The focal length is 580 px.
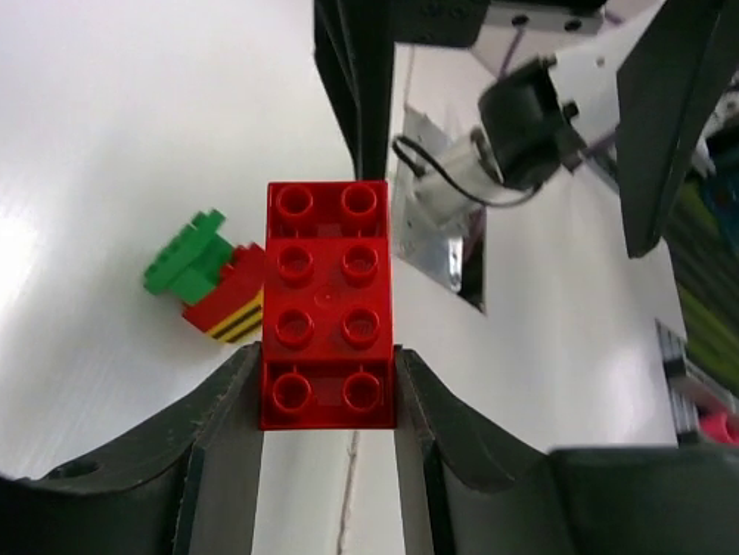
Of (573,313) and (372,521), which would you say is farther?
(573,313)

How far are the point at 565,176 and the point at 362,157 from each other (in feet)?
2.433

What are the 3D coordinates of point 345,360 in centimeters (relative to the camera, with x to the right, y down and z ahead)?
(-0.6, 1.9, 13.4)

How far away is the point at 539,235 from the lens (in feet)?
2.353

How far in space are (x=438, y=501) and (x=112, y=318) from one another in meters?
0.301

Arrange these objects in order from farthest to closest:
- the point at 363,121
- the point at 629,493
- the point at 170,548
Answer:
the point at 363,121, the point at 170,548, the point at 629,493

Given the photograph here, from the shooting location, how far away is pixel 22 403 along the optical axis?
27.9 cm

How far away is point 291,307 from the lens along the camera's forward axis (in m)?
0.135

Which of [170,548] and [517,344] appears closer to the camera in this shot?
[170,548]

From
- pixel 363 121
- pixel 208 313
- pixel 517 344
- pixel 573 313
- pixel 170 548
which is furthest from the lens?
pixel 573 313

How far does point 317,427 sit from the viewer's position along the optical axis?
0.132 meters

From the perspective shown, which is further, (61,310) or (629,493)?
(61,310)

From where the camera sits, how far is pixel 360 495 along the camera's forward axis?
38.7cm

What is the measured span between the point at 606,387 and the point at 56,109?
62.0 centimetres

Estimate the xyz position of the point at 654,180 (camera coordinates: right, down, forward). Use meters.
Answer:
(0.089, -0.030, 0.182)

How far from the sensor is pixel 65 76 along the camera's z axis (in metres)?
0.369

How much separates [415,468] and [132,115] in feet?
1.216

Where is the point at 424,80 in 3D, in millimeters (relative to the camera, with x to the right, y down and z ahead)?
(64, -230, 682)

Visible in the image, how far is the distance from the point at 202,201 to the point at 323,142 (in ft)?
0.499

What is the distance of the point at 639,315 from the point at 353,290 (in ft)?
2.603

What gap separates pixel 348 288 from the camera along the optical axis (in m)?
0.140

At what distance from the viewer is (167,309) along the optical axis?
351 mm

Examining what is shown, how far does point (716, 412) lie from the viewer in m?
0.846
